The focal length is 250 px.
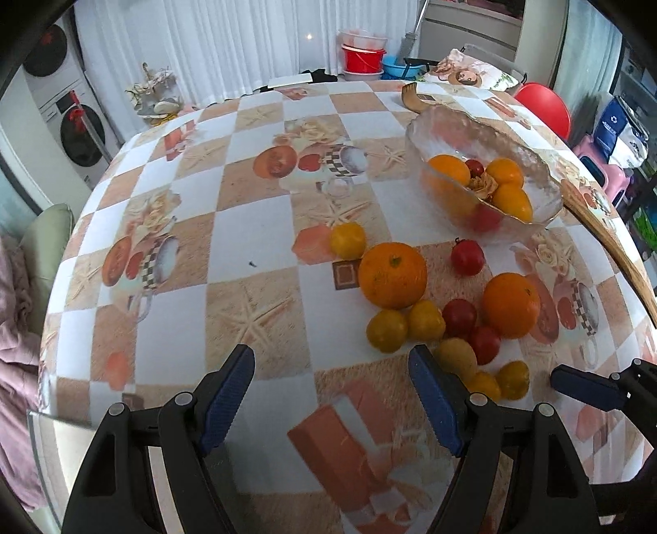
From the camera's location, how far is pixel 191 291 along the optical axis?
152 mm

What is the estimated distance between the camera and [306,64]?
5.015 feet

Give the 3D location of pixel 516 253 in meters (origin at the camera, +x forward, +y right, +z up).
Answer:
(0.153, 0.140, 0.020)

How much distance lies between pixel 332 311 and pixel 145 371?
0.132m

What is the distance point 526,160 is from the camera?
0.149m

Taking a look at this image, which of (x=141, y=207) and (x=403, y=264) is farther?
(x=141, y=207)

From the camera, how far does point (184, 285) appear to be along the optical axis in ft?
0.506

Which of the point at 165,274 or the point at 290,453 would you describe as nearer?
the point at 290,453

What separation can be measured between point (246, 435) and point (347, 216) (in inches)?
5.98

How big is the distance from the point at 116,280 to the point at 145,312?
0.057m

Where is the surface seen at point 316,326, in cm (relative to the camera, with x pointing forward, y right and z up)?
(13.8, -0.8, -2.5)

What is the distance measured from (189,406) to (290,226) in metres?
0.132

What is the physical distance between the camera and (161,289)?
6.06 inches

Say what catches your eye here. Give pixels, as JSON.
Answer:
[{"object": "red stool", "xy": [544, 106]}]

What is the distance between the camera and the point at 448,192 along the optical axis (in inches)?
4.91

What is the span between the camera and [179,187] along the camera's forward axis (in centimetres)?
20.4

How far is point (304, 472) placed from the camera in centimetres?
10.2

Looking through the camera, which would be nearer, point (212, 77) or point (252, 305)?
point (252, 305)
